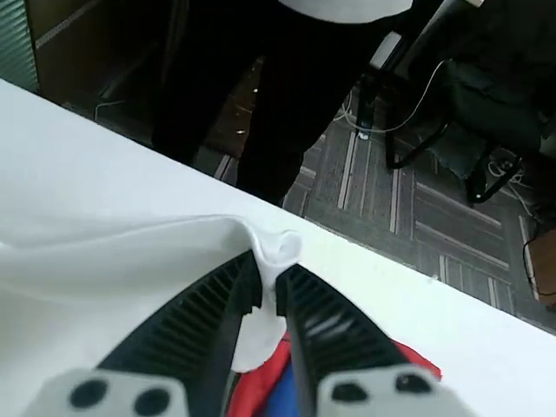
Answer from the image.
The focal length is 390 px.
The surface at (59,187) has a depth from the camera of 0.40 m.
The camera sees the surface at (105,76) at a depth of 1.42 m.
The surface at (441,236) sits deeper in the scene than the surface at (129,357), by 1.51 m.
